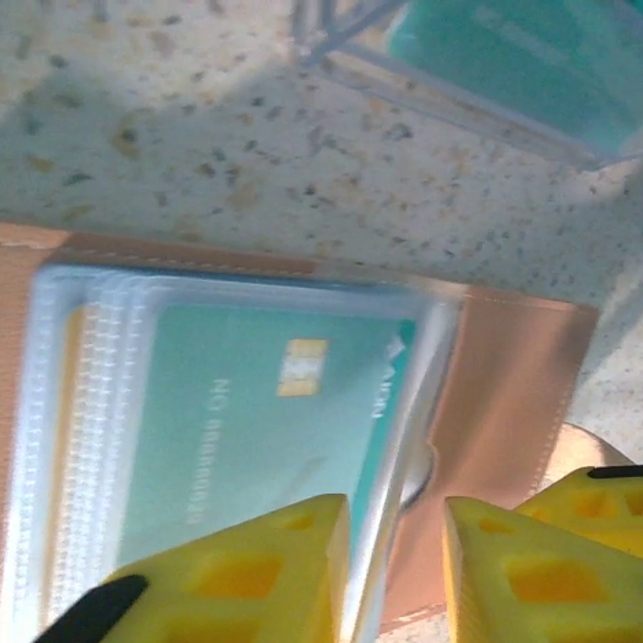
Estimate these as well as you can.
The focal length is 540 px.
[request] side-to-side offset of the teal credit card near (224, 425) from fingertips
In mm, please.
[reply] Left: 29 mm.
